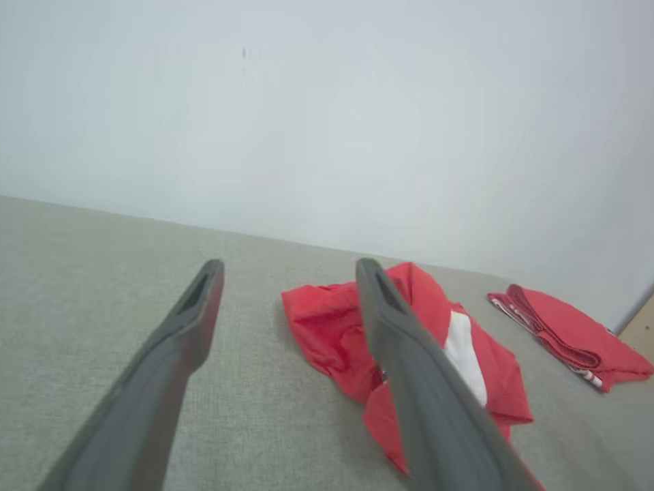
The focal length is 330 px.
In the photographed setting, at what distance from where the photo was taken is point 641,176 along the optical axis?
92.5 centimetres

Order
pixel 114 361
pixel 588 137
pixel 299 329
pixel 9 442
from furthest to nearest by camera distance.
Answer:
pixel 588 137 → pixel 299 329 → pixel 114 361 → pixel 9 442

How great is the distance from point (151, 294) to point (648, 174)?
1.212 meters

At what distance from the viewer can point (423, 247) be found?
32.06 inches

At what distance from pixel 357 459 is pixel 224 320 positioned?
0.499 ft

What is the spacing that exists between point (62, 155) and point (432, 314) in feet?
1.999

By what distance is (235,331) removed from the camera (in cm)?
27.8

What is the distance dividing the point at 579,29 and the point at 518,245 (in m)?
0.476

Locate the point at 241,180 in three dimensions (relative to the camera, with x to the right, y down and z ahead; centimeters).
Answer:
(-16.0, -12.3, 61.5)

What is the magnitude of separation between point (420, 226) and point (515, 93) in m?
0.318

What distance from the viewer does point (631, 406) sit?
0.413 metres

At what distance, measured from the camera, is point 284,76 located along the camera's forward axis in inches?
22.18

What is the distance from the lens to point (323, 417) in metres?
0.239

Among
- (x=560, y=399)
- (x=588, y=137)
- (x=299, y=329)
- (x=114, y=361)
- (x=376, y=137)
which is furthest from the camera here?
(x=588, y=137)

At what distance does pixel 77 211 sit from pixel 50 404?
11.53 inches

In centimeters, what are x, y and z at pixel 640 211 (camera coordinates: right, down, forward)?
(87.2, -9.5, 99.0)

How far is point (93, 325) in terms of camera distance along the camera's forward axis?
0.753ft

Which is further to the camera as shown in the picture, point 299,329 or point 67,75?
point 67,75

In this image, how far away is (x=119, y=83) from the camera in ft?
1.603

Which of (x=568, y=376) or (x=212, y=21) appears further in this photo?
(x=212, y=21)

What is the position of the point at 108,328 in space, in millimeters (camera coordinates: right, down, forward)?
(-167, 64, 232)

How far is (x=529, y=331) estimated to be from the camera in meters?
0.486
